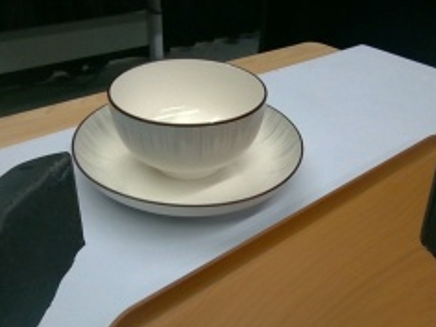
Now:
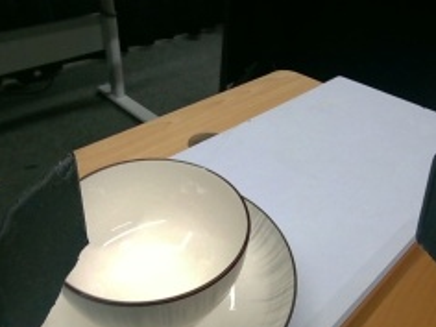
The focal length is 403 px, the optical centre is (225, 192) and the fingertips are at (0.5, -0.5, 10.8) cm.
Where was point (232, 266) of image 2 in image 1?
[250, 113]
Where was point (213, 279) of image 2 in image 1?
[232, 118]
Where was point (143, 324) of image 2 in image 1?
[180, 148]
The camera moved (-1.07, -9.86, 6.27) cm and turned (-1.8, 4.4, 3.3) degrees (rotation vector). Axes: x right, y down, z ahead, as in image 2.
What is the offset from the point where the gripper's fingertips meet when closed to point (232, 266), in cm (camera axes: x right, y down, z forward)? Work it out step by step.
Match in image 1: (250, 113)
Lens distortion: small
With the camera's turn undone = (250, 113) rotated by (1.8, -4.4, -3.3) degrees = (214, 99)
Shift in y = 99 - 266 = -167 px
Pixels from centre = 99 - 192 = -93 px
Depth = (focal length * move down - pixels from centre * move ahead) / shift = (403 * (-9.86) - (-93) * 6.27) / (-167) = (-3973.58 - (-583.11)) / (-167) = -3390.47 / (-167) = 20.3 cm
Right of the camera = (x - centre x) * depth / focal length = (232 - 225) * 20.3 / 403 = 0.4 cm
Down from the camera = (y - centre y) * depth / focal length = (266 - 192) * 20.3 / 403 = 3.7 cm
Offset = (right, down, depth) - fingertips = (0.4, 3.7, 20.3) - (0.5, -0.5, 10.8) = (-0.1, 4.2, 9.5) cm
Between the fingers? no
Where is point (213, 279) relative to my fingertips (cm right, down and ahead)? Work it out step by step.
Match in image 1: (232, 118)
Lens distortion: small
With the camera's turn undone = (232, 118) rotated by (1.8, -4.4, -3.3) degrees = (196, 105)
Shift in y = 105 - 279 = -174 px
Pixels from centre = 105 - 192 = -87 px
Depth = (focal length * move down - pixels from centre * move ahead) / shift = (403 * (-9.86) - (-87) * 6.27) / (-174) = (-3973.58 - (-545.49)) / (-174) = -3428.09 / (-174) = 19.7 cm
Right of the camera = (x - centre x) * depth / focal length = (213 - 225) * 19.7 / 403 = -0.6 cm
Down from the camera = (y - centre y) * depth / focal length = (279 - 192) * 19.7 / 403 = 4.3 cm
Offset = (right, down, depth) - fingertips = (-0.6, 4.3, 19.7) - (0.5, -0.5, 10.8) = (-1.1, 4.8, 8.9) cm
Between the fingers? no
